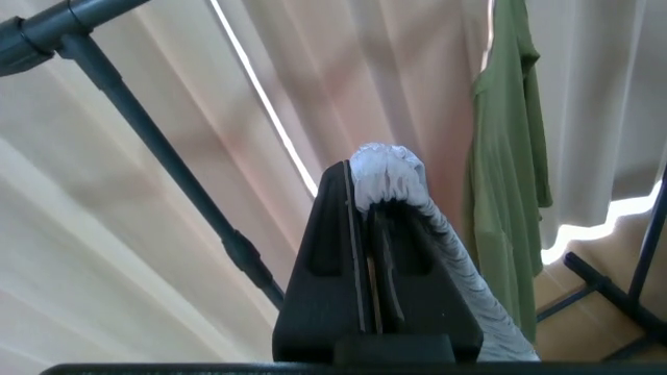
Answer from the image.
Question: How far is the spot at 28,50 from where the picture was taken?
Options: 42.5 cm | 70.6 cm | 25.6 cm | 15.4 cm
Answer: 25.6 cm

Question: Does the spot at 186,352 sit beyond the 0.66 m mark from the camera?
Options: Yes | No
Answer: Yes

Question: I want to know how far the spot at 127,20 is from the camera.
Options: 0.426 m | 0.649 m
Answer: 0.426 m

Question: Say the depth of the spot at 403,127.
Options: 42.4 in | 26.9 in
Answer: 26.9 in

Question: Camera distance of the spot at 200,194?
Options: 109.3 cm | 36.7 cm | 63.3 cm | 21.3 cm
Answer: 36.7 cm

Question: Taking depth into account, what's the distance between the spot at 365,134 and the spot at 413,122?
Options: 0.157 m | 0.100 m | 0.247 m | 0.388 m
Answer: 0.100 m

